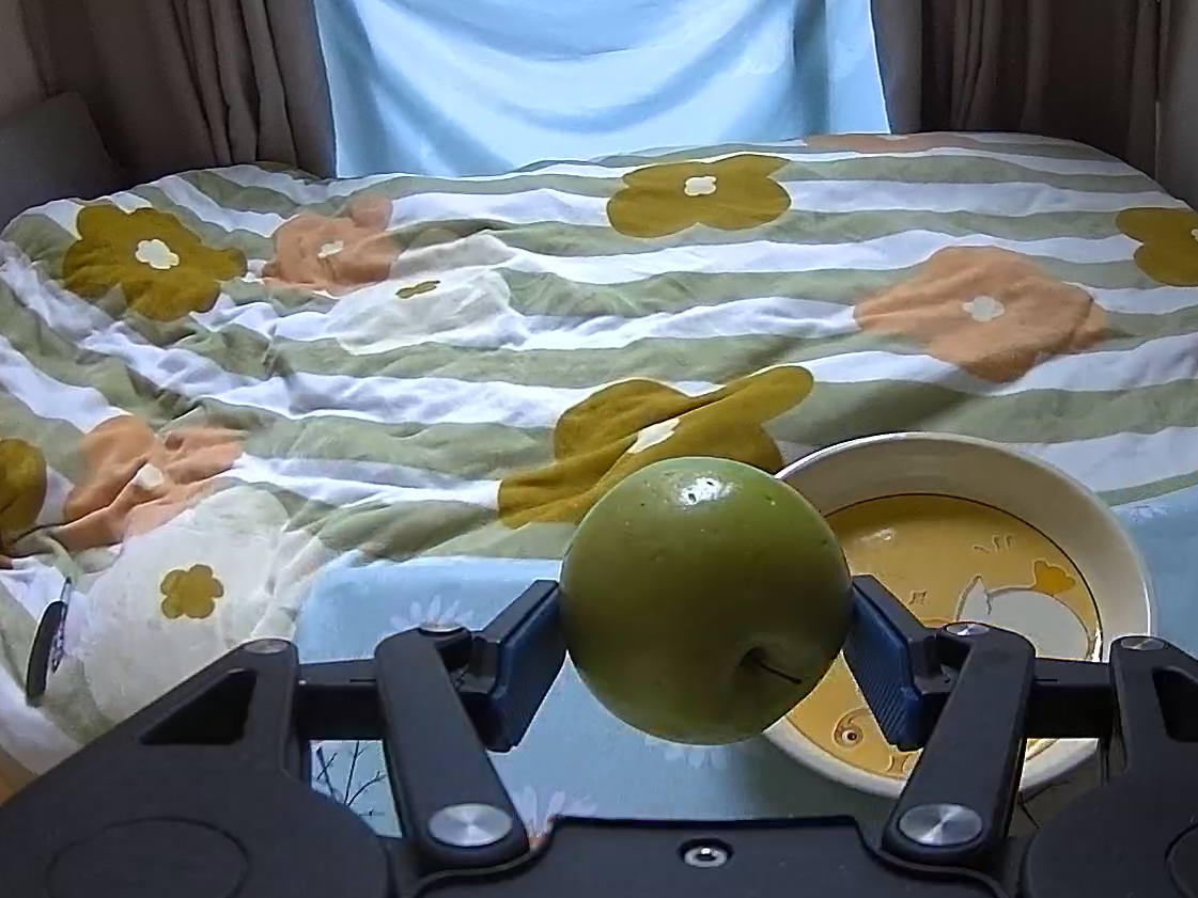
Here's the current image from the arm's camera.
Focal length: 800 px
(1) If something struck the cream bowl at [917, 506] on its right as seen in the photo, would the cream bowl at [917, 506] move toward the edge or the middle of the frame?
Solution: the middle
(2) Pushing the cream bowl at [917, 506] from its left side in the image, would it travel toward the middle or the edge of the photo?
Solution: the edge
